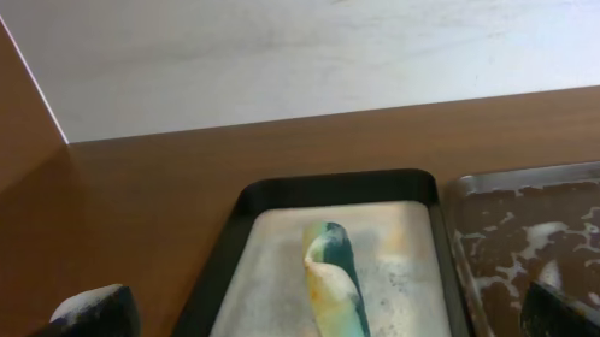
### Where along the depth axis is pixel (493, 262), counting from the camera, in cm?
30.2 cm.

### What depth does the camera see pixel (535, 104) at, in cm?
52.6 cm.

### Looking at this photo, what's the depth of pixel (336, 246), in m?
0.289 m.

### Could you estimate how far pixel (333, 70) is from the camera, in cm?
58.9 cm.

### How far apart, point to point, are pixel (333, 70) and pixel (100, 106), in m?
0.395 m.

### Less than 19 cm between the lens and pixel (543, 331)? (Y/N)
Y.

